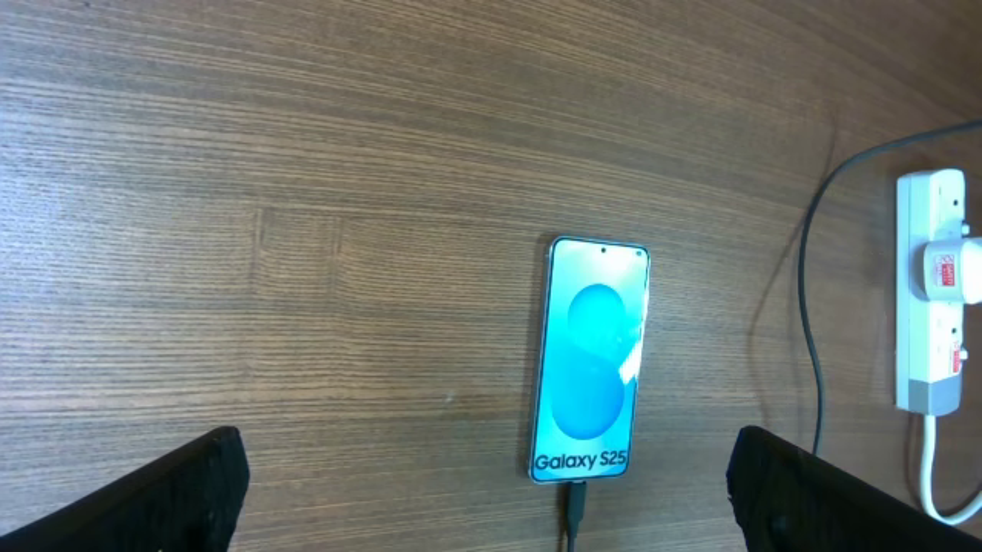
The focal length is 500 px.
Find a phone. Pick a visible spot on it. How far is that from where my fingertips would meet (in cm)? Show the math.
Where the fingertips would meet: at (486, 453), depth ~ 9.5 cm
Phone: at (594, 313), depth ~ 30.1 cm
Forward = object depth - fingertip depth = 30.1 - 9.5 = 20.6 cm
Right of the fingertips ~ 6.3 cm
Down from the fingertips ~ -1.2 cm
Straight-line distance = sqrt(forward**2 + right**2 + down**2) = sqrt(20.6**2 + 6.3**2 + (-1.2)**2) = 21.6 cm
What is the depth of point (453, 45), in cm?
27.0
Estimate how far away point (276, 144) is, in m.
0.24
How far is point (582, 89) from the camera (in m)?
0.30
